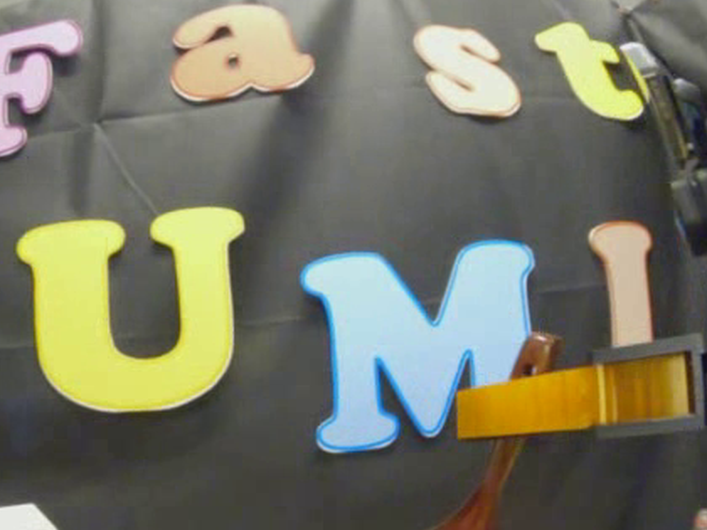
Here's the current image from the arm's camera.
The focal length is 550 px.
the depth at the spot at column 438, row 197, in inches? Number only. 34
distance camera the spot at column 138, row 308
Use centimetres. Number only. 75
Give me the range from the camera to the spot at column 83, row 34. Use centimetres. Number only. 86
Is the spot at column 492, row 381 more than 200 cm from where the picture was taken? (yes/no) No.
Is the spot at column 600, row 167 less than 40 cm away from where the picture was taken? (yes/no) No.
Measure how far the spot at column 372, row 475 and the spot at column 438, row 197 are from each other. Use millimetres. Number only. 491
